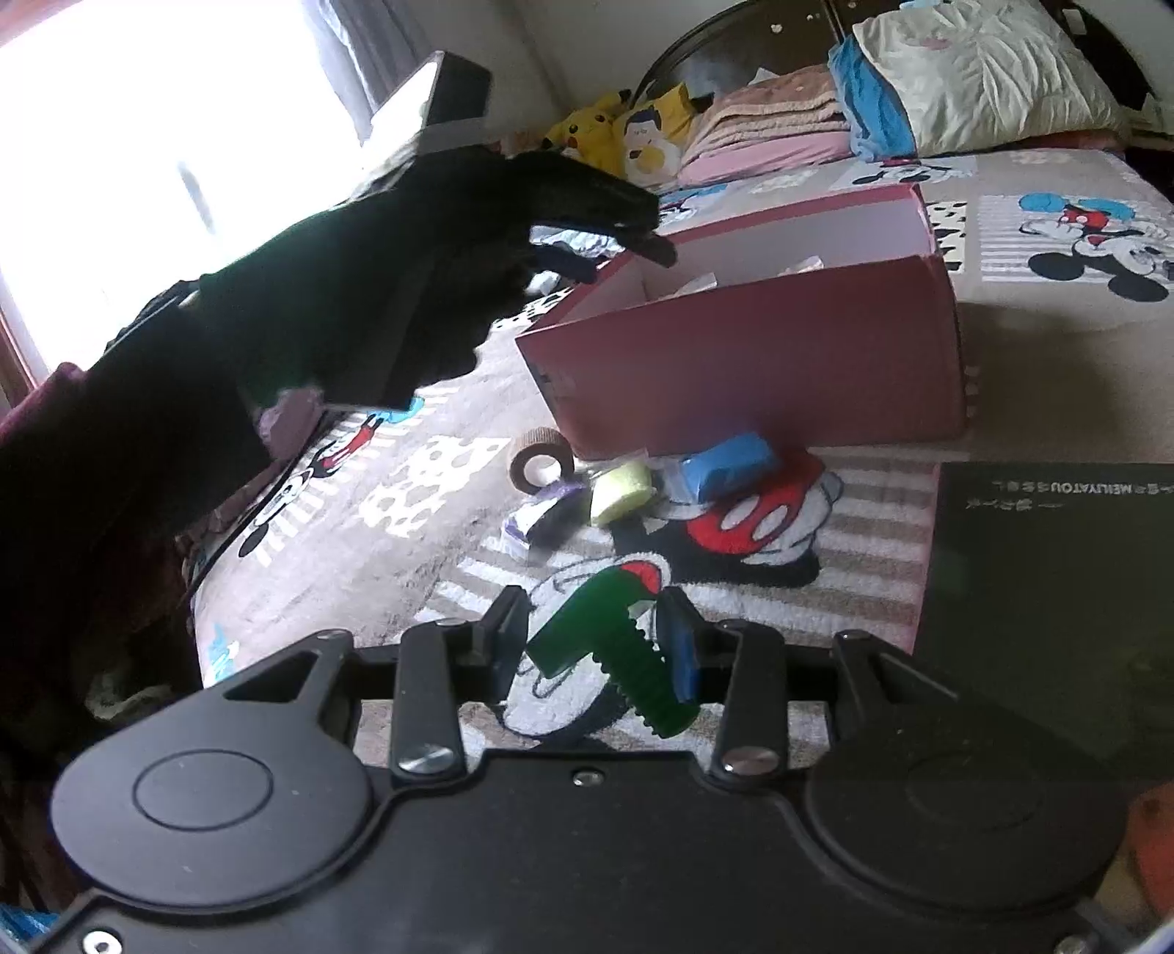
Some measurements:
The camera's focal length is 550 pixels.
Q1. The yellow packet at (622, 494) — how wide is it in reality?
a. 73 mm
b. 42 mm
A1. b.

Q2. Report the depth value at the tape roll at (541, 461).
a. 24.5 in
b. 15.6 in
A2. b.

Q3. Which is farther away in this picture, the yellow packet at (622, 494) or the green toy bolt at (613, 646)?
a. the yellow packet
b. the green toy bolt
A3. a.

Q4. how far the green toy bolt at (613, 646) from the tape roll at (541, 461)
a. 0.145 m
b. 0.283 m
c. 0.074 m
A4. b.

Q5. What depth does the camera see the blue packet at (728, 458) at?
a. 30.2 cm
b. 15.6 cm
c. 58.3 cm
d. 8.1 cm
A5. a.

